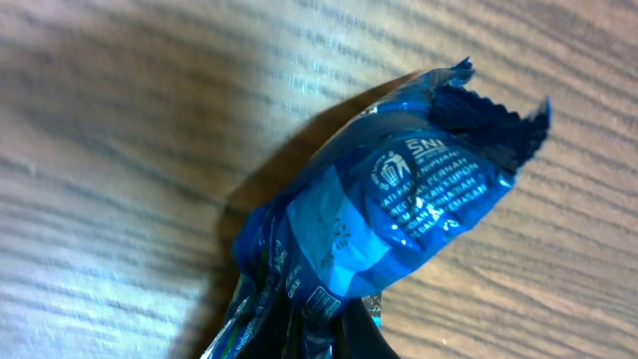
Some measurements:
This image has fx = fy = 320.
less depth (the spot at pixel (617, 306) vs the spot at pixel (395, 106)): The spot at pixel (395, 106)
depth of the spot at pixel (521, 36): 11.4 centimeters
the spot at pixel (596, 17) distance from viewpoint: 12.2 centimeters
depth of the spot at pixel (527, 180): 13.1 centimeters
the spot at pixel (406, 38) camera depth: 10.3 centimeters
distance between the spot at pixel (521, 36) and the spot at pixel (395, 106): 6.7 centimeters
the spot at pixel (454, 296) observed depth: 13.4 centimeters
